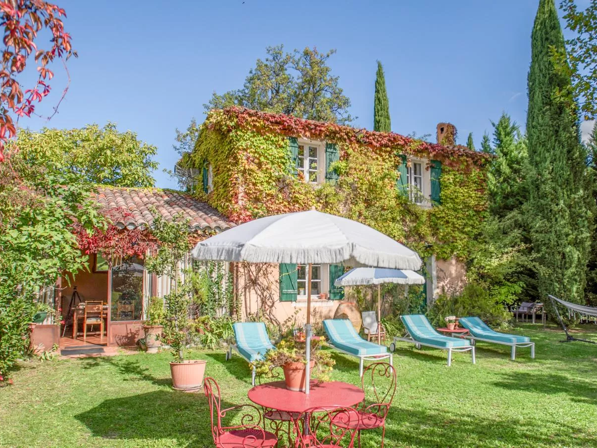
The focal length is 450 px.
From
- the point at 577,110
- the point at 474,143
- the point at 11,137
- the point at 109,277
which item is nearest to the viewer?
the point at 11,137

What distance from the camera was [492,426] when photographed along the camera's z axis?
5.57m

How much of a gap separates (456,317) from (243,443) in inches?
440

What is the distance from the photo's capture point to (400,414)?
5.99 metres

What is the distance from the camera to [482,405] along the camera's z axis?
6467 mm

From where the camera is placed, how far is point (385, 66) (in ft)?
72.3

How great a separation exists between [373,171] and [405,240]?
2393mm

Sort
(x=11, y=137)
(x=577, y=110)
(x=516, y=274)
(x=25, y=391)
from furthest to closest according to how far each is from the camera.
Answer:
(x=516, y=274) > (x=577, y=110) > (x=25, y=391) > (x=11, y=137)

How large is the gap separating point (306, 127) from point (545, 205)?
8.68 m

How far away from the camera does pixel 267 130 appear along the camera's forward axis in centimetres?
1251

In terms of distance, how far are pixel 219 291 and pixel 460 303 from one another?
7602 millimetres

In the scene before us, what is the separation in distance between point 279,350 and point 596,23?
38.6 feet

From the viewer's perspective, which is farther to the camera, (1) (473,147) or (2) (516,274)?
(1) (473,147)

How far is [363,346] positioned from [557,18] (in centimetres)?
1329

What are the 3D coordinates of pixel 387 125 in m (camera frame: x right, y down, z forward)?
(4.25, -4.72, 21.50)

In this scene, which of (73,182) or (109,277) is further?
(109,277)

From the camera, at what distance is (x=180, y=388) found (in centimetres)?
729

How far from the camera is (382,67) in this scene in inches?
864

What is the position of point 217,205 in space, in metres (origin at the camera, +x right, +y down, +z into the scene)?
(-2.36, -0.53, 13.17)

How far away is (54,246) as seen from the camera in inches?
297

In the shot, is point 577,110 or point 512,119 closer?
point 577,110

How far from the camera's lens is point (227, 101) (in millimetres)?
24187

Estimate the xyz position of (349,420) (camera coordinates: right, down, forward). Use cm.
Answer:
(47, 180, 411)
